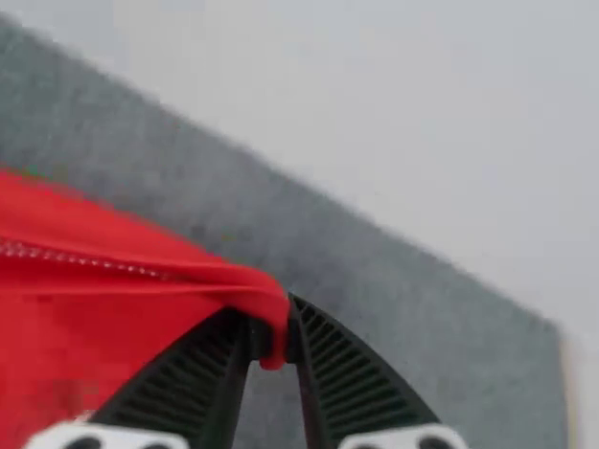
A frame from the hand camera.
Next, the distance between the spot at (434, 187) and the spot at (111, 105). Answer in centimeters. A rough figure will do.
Close to 24 cm.
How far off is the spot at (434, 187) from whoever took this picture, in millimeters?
It's roughly 334 mm from the lens.
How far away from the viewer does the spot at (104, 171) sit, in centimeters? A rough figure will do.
It's about 28 cm away.
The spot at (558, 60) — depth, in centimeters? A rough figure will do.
I'd say 23 cm.
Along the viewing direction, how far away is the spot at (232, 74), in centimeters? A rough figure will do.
Its depth is about 29 cm.
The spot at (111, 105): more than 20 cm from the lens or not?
Yes.
